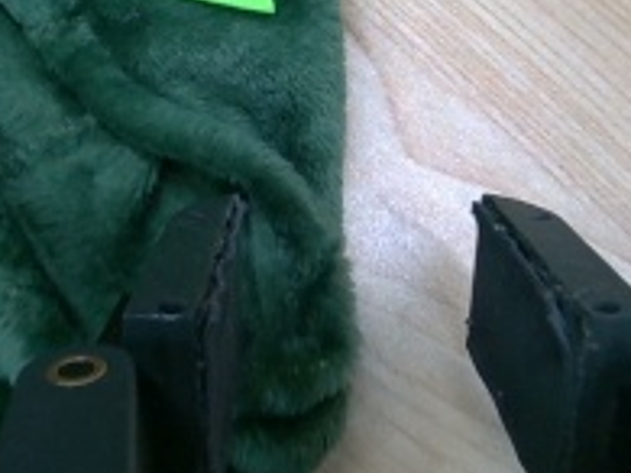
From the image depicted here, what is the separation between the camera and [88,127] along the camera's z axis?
116mm

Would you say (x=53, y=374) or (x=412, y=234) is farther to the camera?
(x=412, y=234)

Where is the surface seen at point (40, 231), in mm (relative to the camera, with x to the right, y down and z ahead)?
(-43, -1, 109)

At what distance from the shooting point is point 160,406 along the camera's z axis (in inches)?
2.84

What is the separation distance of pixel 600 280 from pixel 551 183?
60 millimetres

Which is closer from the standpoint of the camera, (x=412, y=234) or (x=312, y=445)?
(x=312, y=445)

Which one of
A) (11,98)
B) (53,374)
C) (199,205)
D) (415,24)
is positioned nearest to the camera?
(53,374)

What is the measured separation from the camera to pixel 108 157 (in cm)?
11.3

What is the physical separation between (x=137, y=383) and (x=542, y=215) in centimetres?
5.4

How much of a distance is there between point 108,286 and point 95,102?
0.03 m

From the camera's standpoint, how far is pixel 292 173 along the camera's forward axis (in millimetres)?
110

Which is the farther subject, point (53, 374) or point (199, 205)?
point (199, 205)

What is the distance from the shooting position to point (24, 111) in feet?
0.38

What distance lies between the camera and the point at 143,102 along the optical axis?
0.11 metres

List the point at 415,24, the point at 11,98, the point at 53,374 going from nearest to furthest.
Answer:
the point at 53,374 → the point at 11,98 → the point at 415,24

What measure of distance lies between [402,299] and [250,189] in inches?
1.54

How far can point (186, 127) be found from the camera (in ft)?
0.36

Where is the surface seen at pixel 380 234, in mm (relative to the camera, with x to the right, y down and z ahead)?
(12, 0, 133)

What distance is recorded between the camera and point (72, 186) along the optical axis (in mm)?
111

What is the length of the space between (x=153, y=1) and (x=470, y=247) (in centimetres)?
7.2

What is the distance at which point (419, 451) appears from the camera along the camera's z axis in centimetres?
12.6

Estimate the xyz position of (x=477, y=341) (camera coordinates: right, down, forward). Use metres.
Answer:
(0.022, 0.014, 0.098)
